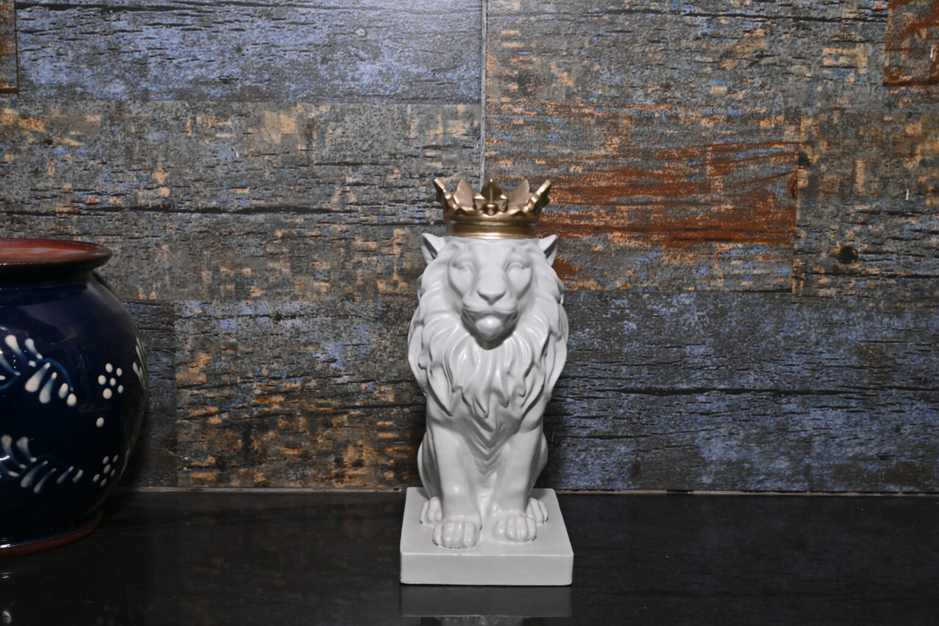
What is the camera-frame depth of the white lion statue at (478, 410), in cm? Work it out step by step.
Edge pixels: (470, 237), (470, 547)
Physical size across the view ≈ 18.1 cm
Size in the image = 547 − 237 = 310 px
Focal length ≈ 1120 px
Depth = focal length × physical size ÷ size in the image = 1120 × 18.1 ÷ 310 = 65.4 cm
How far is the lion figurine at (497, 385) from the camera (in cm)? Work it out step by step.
Edge pixels: (464, 180), (464, 547)
Physical size across the view ≈ 21.4 cm
Size in the image = 547 − 180 = 367 px
Depth = focal length × physical size ÷ size in the image = 1120 × 21.4 ÷ 367 = 65.3 cm
